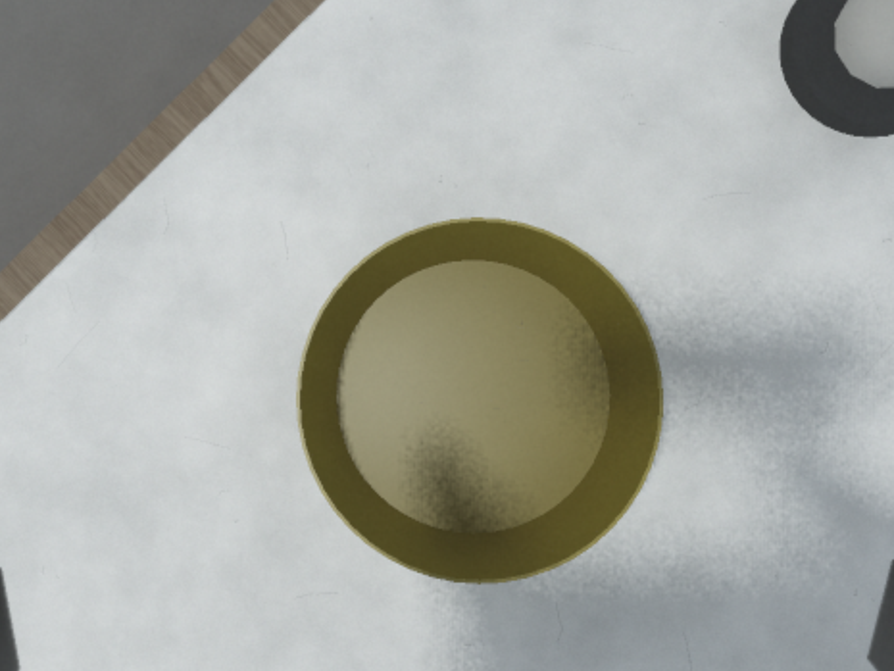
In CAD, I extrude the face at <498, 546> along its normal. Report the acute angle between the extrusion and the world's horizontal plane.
around 4 degrees
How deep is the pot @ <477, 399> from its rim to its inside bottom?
around 7.9cm
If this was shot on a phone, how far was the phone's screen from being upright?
around 87 degrees
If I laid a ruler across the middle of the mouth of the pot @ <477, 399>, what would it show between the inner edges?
around 14.9cm
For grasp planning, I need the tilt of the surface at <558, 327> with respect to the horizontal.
around 0 degrees
